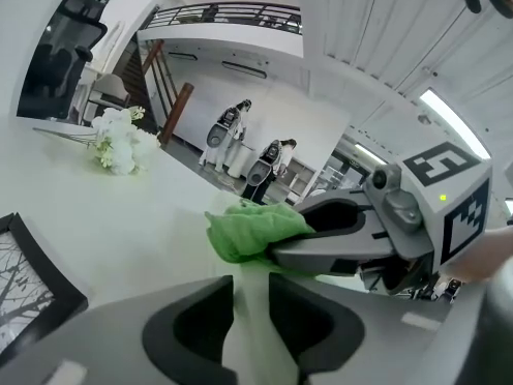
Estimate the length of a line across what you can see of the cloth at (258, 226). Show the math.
Actual span ≈ 8.3 cm
Edge pixels: (210, 244), (298, 212)
Span in the image = √((298 - 210)² + (244 - 212)²) = 94 px
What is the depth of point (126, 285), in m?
0.10
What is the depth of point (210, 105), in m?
3.52
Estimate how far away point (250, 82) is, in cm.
320.3
